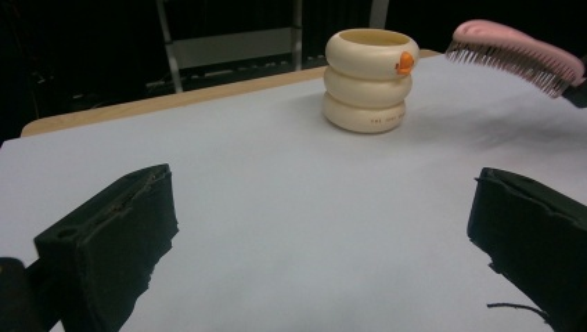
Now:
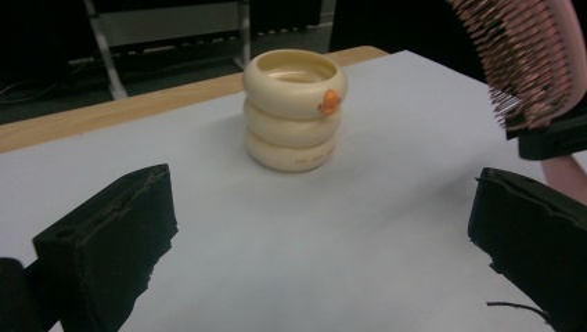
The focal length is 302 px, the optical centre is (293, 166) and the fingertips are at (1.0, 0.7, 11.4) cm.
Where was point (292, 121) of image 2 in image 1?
[370, 81]
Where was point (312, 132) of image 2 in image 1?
[387, 91]
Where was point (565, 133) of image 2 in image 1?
out of view
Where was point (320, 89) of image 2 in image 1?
[397, 51]
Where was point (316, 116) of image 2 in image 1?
[391, 77]
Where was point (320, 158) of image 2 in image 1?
[393, 119]
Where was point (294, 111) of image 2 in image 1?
[373, 70]
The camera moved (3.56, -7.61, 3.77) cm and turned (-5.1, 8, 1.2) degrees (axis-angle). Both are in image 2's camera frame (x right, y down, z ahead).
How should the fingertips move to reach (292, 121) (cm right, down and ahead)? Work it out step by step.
In image 1: (370, 81)
Lens distortion: small
With the camera's turn undone = (370, 81) rotated by (5.1, -8, -1.2) degrees = (326, 53)
Disparity in y = 53 − 121 = -68 px
Pixels from centre = 53 − 166 = -113 px
Depth = (focal length × move down − pixels from centre × move ahead) / disparity = (302 × (-7.61) − (-113) × 3.77) / (-68) = (-2298.22 − (-426.01)) / (-68) = -1872.21 / (-68) = 27.5 cm
Right of the camera = (x − centre x) × depth / focal length = (292 − 293) × 27.5 / 302 = -0.1 cm
Down from the camera = (y − centre y) × depth / focal length = (121 − 166) × 27.5 / 302 = -4.1 cm
From the fingertips = (right, down, depth) − fingertips = (-0.1, -4.1, 27.5) − (1.0, 0.7, 11.4) = (-1.1, -4.8, 16.1) cm
Between the fingers? no
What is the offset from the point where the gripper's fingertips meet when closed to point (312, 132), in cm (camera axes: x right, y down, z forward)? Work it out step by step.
In image 1: (387, 91)
Lens distortion: small
With the camera's turn undone = (387, 91) rotated by (5.1, -8, -1.2) degrees = (342, 63)
Disparity in y = 63 − 132 = -69 px
Pixels from centre = 63 − 166 = -103 px
Depth = (focal length × move down − pixels from centre × move ahead) / disparity = (302 × (-7.61) − (-103) × 3.77) / (-69) = (-2298.22 − (-388.31)) / (-69) = -1909.91 / (-69) = 27.7 cm
Right of the camera = (x − centre x) × depth / focal length = (312 − 293) × 27.7 / 302 = 1.7 cm
Down from the camera = (y − centre y) × depth / focal length = (132 − 166) × 27.7 / 302 = -3.1 cm
From the fingertips = (right, down, depth) − fingertips = (1.7, -3.1, 27.7) − (1.0, 0.7, 11.4) = (0.7, -3.8, 16.3) cm
Between the fingers? no
